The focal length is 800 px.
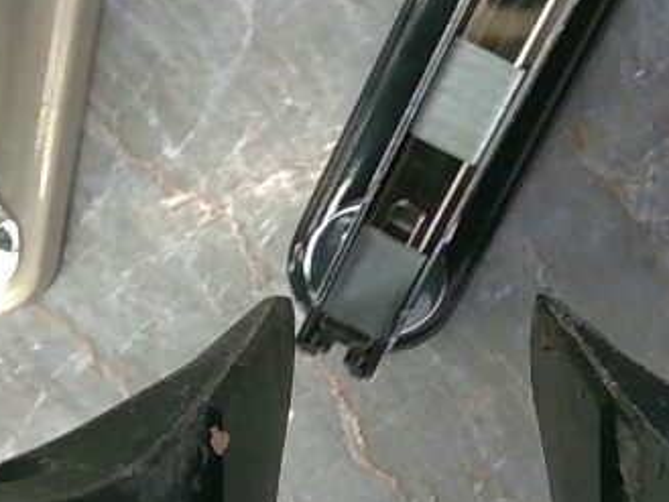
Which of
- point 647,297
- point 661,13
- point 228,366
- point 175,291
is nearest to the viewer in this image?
point 228,366

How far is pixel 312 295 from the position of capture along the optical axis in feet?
0.50

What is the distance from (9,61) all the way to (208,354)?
7.9cm

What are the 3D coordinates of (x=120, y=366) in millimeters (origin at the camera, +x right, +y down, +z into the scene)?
(-50, 27, 195)

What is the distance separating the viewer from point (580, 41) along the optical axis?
0.435ft

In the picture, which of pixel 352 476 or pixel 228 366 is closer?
pixel 228 366

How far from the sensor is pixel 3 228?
0.18 meters

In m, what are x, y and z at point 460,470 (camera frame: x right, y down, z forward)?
(0.030, 0.051, 0.186)

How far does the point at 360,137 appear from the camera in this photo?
0.14 metres

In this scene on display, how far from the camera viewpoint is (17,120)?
0.544 ft

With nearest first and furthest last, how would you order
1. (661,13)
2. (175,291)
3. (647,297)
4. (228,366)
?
(228,366), (661,13), (647,297), (175,291)

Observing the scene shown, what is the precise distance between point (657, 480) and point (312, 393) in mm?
120

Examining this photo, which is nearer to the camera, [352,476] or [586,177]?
[586,177]

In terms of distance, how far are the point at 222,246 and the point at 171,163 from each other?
0.02 meters

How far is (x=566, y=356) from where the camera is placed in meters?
0.11

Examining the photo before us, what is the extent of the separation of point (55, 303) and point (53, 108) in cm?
5.0

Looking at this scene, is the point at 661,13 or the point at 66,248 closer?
the point at 661,13

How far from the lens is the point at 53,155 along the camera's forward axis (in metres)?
0.17

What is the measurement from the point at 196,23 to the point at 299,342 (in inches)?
2.59

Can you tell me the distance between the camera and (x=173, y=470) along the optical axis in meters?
0.08

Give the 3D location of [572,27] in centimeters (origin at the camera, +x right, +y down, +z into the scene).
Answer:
(4.0, -3.8, 12.9)

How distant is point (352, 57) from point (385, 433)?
8.7 centimetres

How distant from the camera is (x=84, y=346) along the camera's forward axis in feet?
0.64
